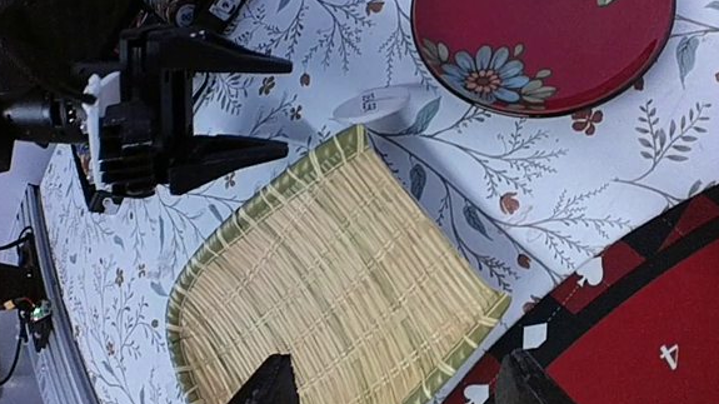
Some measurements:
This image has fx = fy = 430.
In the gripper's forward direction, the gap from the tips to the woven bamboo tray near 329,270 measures 0.120 m.
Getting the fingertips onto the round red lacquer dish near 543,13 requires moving 0.088 m to the right, 0.065 m up and 0.179 m forward.
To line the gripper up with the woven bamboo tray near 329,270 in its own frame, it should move 0.035 m to the left and 0.070 m down.
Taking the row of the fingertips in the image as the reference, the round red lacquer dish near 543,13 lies above it.
